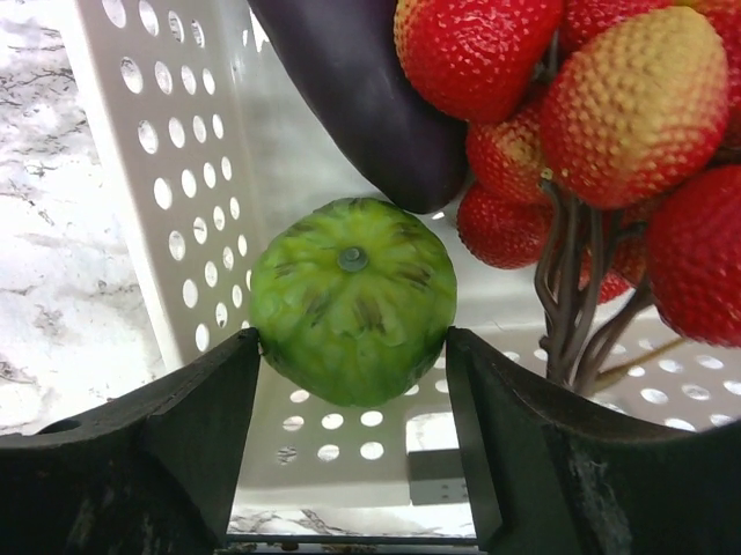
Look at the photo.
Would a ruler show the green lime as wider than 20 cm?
no
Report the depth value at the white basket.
I'd estimate 11.7 cm.
